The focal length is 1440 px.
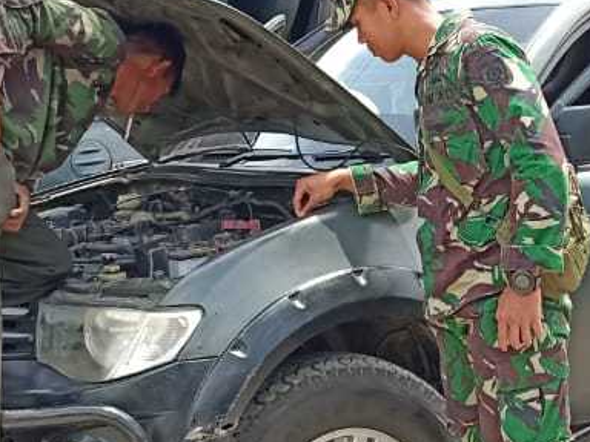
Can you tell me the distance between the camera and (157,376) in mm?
3185

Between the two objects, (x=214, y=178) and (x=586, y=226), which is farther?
(x=214, y=178)

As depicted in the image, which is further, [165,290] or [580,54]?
[580,54]

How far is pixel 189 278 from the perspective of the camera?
331 centimetres

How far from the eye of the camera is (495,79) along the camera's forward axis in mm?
3124

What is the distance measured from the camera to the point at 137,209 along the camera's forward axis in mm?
4222

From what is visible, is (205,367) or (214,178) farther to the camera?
(214,178)

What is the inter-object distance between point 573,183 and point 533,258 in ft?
0.95

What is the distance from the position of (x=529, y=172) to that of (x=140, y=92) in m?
1.07

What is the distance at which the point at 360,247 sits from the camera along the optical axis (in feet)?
11.6

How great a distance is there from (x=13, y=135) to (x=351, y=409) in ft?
3.35

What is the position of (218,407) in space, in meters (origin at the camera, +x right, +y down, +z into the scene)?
(-0.17, 0.42, 3.19)

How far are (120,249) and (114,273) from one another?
0.52ft

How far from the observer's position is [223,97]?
13.1 feet

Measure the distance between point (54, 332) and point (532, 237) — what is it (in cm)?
114

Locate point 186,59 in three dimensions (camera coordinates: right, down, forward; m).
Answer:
(-0.28, -0.42, 3.76)

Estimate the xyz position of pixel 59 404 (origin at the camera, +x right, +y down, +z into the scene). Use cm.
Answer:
(-53, 41, 321)

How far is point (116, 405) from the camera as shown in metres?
3.16

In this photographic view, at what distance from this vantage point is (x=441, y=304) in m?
3.29

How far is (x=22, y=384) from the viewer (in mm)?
3287

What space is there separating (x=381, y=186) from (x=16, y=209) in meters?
0.90
